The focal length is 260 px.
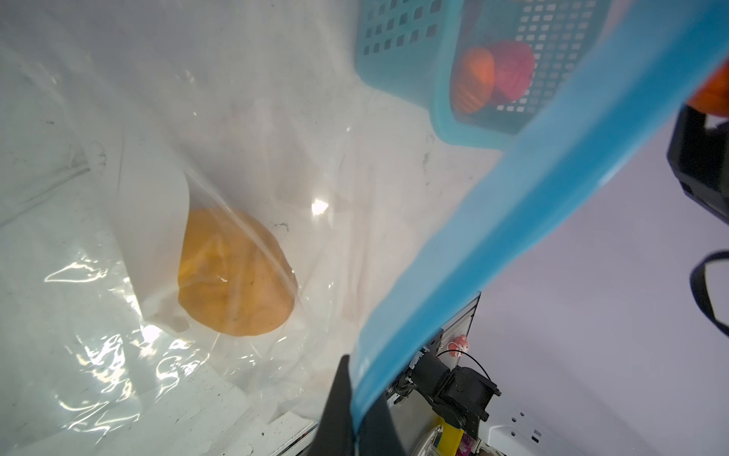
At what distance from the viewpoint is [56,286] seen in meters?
0.133

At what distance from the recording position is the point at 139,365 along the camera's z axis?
17.2 centimetres

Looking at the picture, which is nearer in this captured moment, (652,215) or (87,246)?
(87,246)

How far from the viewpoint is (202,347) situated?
7.84 inches

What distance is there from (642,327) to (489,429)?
414 mm

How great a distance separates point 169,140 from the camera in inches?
5.73

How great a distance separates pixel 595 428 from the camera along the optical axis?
0.602 meters

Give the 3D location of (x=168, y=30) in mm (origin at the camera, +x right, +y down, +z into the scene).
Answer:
(-98, -94, 132)

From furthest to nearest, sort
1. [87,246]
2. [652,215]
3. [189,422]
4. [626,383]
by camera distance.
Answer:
1. [626,383]
2. [652,215]
3. [189,422]
4. [87,246]

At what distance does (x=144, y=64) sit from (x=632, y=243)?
76.0cm

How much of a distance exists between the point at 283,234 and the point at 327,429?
169 millimetres

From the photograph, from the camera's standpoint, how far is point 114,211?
0.456 ft

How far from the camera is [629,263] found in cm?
51.4

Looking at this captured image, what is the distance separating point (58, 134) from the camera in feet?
0.385

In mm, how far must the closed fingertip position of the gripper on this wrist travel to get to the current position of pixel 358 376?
17

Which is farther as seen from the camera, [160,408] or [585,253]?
[585,253]

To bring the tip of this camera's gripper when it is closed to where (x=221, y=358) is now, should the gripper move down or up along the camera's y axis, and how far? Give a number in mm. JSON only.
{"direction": "down", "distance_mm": 53}

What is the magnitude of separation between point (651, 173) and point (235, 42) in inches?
27.41

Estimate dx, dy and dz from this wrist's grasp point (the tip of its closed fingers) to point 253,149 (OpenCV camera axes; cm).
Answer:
(-7.3, -10.0, 8.5)

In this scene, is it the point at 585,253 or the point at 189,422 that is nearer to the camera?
the point at 189,422

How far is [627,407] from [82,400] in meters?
0.894

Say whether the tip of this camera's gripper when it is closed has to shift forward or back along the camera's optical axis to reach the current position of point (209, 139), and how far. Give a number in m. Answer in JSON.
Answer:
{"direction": "forward", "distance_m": 0.065}

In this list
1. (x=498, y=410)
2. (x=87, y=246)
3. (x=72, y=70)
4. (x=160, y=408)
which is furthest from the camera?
(x=498, y=410)

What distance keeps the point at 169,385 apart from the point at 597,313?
0.766 metres

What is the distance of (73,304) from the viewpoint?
0.458ft

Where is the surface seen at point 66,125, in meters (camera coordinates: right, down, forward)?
(-0.136, -0.043, 0.118)

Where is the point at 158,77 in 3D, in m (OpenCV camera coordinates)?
(-0.106, -0.073, 0.135)
